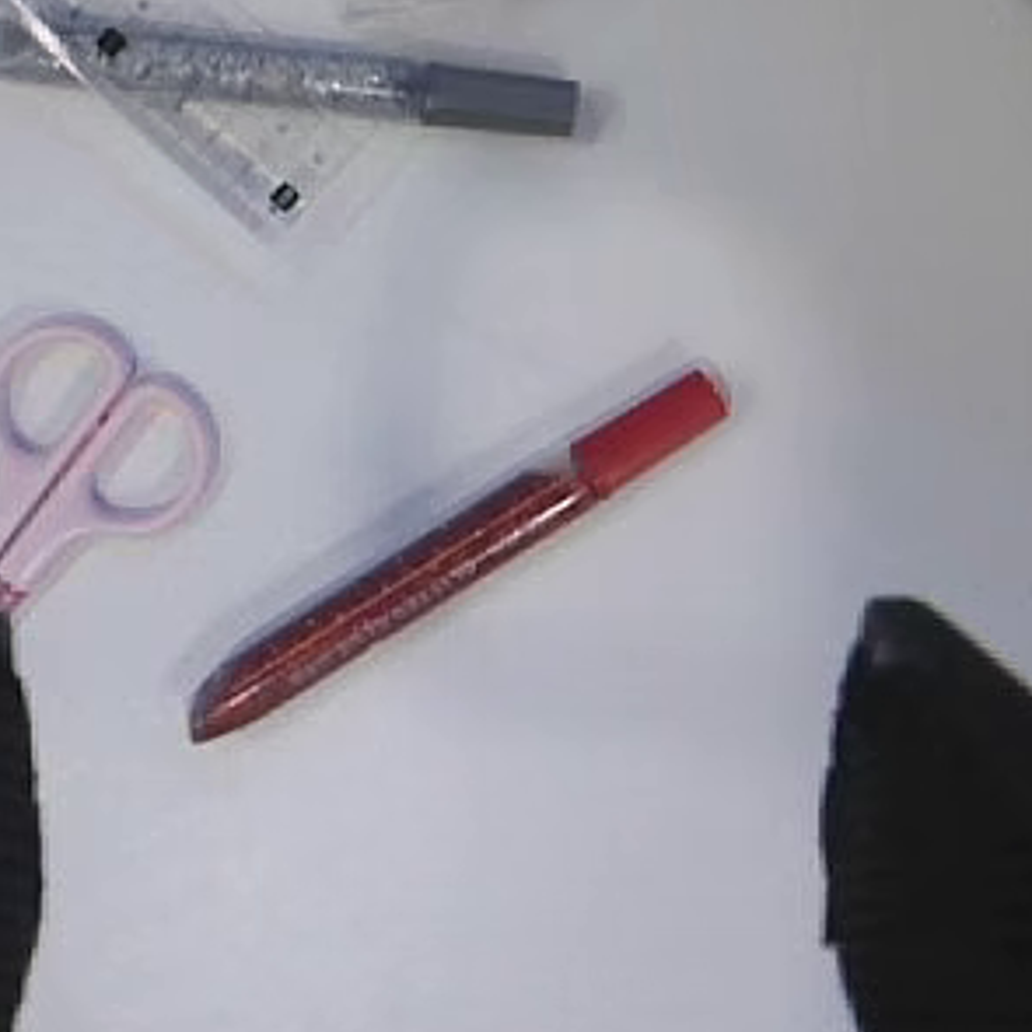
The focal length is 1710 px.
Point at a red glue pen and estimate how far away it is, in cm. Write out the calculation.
Location: (620, 449)
Endpoints: (190, 721), (717, 389)
Size in pixels = √((717 − 190)² + (721 − 389)²) = 623 px
Physical size ≈ 12.9 cm
Distance from the camera = focal length × physical size ÷ size in pixels = 1710 × 12.9 ÷ 623 = 35.4 cm
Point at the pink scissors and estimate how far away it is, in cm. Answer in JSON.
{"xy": [47, 509], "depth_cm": 36.9}
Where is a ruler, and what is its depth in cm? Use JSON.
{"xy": [264, 117], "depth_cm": 37.1}
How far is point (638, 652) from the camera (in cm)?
36.1
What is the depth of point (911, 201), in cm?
36.4
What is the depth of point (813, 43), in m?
0.37
